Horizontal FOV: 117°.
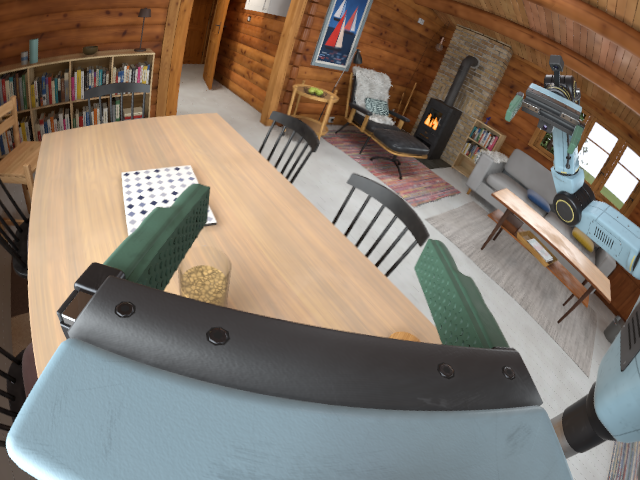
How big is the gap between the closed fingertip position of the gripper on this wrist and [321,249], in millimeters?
777

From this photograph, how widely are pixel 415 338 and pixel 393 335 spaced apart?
64mm

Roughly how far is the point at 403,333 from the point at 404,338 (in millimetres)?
15

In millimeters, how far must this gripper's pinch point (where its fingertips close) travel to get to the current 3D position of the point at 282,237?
775

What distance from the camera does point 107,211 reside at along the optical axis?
30.46 inches

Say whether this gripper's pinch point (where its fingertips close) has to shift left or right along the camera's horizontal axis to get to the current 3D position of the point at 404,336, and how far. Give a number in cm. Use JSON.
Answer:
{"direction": "right", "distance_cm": 21.2}

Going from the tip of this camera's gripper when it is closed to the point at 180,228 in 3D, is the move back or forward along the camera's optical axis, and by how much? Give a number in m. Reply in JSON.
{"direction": "back", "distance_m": 0.044}

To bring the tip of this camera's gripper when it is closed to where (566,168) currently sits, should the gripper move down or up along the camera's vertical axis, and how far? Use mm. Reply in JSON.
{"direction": "up", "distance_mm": 162}

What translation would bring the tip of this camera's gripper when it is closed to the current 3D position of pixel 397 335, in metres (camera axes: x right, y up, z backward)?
(0.193, -0.242, -0.582)

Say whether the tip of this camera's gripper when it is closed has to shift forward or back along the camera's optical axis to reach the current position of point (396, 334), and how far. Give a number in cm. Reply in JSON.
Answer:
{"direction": "forward", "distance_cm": 58.3}

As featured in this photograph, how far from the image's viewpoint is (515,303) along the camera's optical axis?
7.613ft

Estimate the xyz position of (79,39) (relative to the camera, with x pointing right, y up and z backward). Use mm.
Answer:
(-1962, 1636, -1630)

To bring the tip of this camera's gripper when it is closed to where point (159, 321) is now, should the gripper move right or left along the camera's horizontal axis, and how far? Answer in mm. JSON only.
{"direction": "left", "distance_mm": 32}

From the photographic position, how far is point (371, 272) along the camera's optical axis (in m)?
0.915

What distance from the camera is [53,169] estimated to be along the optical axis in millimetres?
825

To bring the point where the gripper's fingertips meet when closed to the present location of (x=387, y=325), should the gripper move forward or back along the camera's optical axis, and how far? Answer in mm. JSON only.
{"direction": "forward", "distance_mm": 622}

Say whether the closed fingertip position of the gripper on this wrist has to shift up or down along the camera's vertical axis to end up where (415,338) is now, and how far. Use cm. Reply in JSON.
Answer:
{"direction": "down", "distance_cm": 25.6}

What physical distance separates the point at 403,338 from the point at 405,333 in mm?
19

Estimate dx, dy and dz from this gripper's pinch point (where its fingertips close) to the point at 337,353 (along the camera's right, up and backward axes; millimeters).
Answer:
(4, -29, 91)

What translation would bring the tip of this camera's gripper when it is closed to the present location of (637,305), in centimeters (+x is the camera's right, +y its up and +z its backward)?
(54.0, -11.6, -17.2)
